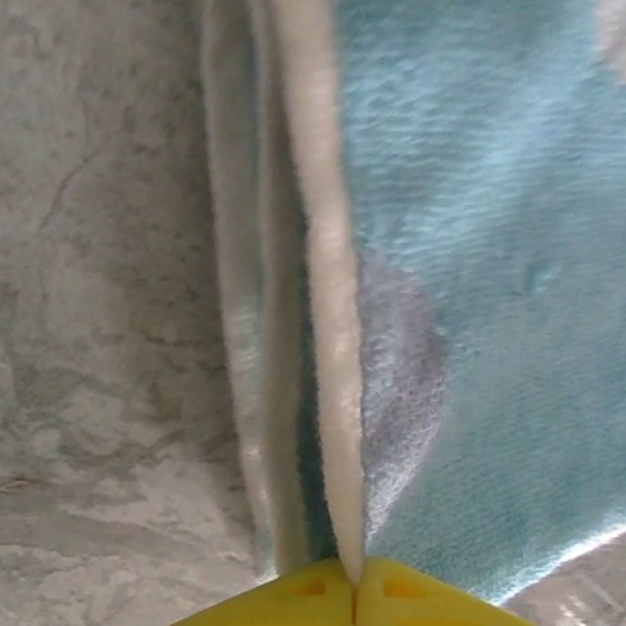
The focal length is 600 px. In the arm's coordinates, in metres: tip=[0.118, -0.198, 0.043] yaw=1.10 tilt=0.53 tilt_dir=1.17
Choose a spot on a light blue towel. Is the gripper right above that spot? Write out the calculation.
Light blue towel: at (577, 327)
Going straight down, the gripper lands at: (288, 512)
Gap right in the picture ≈ 0.081 m
Gap up in the picture ≈ 0.020 m
Picture right, in the arm's axes = (cos(yaw), sin(yaw)) = (cos(1.10), sin(1.10)) = (0.454, 0.891)
Picture up, in the arm's axes = (-sin(yaw), cos(yaw)) = (-0.891, 0.454)
Move = gap right × picture right + gap up × picture up = 0.081 × (0.454, 0.891) + 0.020 × (-0.891, 0.454) = (0.019, 0.081) m
Target = tip + move = (0.118, -0.198) + (0.019, 0.081) = (0.137, -0.117) m
Distance to move = √(0.019² + 0.081²) = 0.083 m
Lined up (within 0.02 m)? 0.083 ≥ 0.02, so no
